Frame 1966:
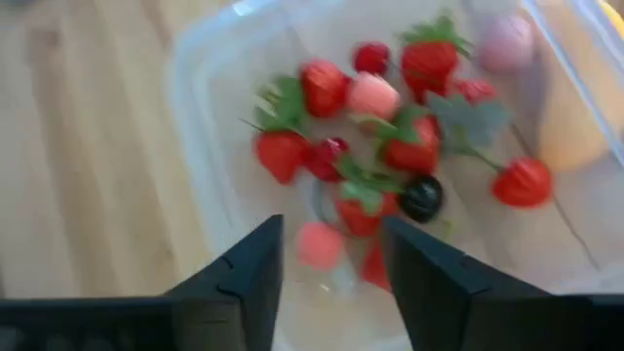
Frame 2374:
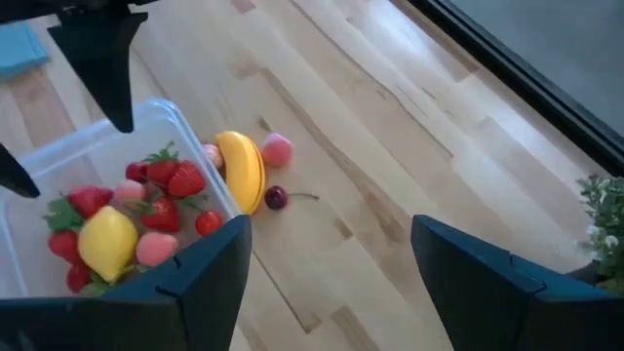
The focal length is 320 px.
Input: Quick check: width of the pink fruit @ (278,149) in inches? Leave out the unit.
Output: 1.3
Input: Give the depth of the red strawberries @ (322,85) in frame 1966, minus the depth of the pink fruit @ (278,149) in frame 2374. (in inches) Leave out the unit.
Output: -5.8
